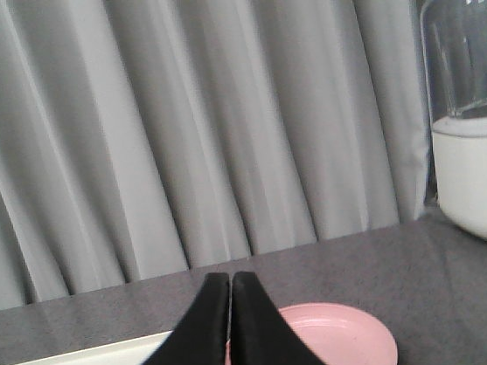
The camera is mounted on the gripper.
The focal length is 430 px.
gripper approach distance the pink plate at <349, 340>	31 centimeters
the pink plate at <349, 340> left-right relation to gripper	Right
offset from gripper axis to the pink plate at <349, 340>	Right 14 centimeters, down 27 centimeters
